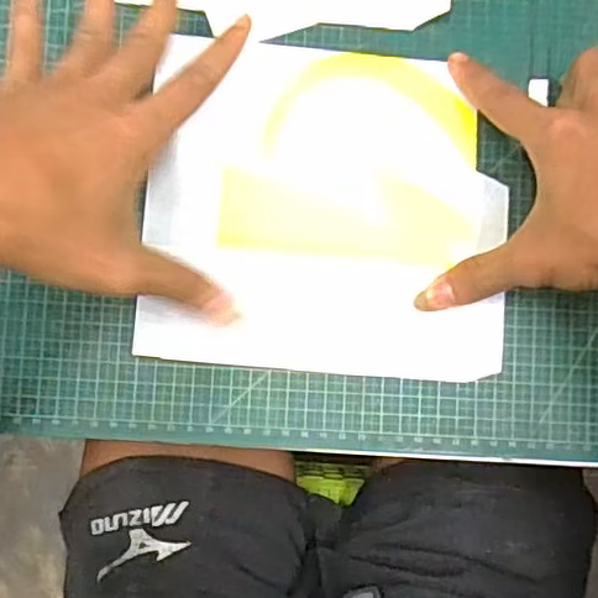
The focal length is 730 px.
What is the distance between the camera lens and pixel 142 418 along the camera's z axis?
14.90 inches

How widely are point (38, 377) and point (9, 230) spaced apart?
4.86 inches

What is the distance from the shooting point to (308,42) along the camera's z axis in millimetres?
418

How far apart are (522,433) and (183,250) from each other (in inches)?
7.98

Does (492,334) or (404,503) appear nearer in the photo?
(492,334)

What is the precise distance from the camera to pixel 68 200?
0.294m

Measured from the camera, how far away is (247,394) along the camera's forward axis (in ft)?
1.256

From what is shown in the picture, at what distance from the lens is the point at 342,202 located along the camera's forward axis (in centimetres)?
40.1

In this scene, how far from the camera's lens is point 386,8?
417 millimetres

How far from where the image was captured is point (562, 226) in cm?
32.8

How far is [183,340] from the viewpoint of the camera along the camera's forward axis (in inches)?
15.08

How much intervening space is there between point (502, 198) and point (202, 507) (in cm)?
26.8

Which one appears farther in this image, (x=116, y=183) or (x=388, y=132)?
(x=388, y=132)

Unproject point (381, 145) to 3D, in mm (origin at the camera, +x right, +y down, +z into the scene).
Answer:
(43, -81, 402)

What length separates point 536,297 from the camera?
0.397 metres

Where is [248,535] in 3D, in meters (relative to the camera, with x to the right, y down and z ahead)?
(-0.034, 0.159, 0.480)

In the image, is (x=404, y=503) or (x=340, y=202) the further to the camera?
(x=404, y=503)

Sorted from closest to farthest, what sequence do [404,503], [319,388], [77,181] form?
[77,181], [319,388], [404,503]

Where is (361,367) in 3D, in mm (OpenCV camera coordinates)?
(33, 37, 389)

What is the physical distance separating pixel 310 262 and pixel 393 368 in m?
0.073

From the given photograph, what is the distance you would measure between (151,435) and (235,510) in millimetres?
137

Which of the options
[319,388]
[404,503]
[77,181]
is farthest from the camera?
[404,503]

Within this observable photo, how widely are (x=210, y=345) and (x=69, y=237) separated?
112mm
